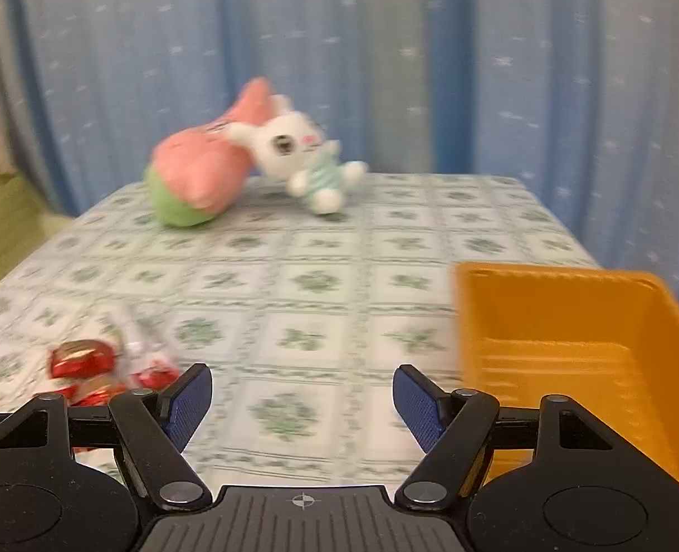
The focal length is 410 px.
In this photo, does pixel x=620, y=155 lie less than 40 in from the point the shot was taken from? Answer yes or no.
Yes
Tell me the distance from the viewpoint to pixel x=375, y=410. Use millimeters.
298
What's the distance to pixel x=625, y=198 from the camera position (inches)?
27.5
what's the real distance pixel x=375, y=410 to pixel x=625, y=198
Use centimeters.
73.1
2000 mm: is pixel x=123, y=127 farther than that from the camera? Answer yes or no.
No
